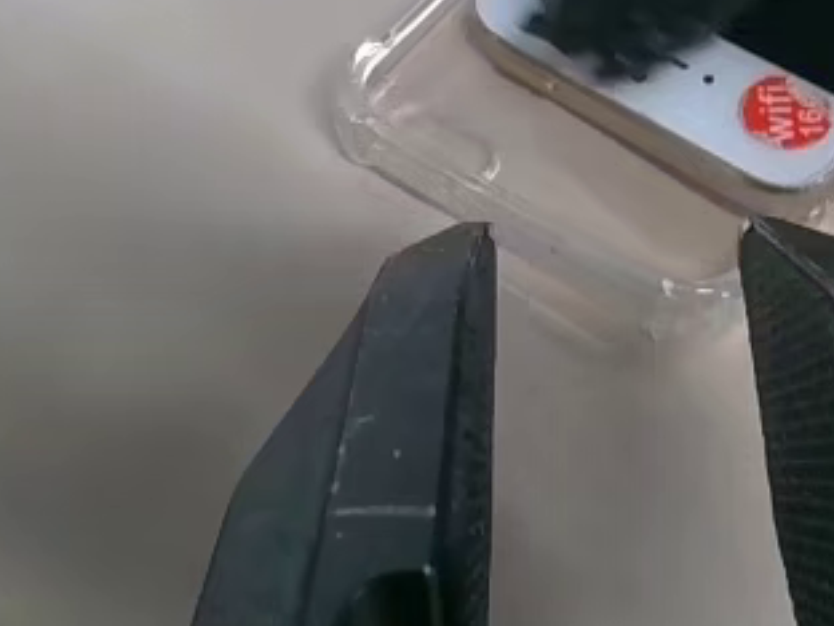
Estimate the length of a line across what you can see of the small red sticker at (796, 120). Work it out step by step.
Actual size ~ 1.1 cm
Endpoints: (746, 91), (824, 137)
Apparent size = sqrt((824 - 746)**2 + (137 - 91)**2) = 91 px
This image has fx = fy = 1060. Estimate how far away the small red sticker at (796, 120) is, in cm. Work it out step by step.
Distance = focal length * actual size / apparent size = 1060 * 1.1 / 91 = 12.8 cm
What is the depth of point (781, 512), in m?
0.10
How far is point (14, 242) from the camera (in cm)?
12.5
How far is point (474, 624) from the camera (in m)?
0.07
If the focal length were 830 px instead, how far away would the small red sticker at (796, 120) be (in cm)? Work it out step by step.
Distance = focal length * actual size / apparent size = 830 * 1.1 / 91 = 10.0 cm
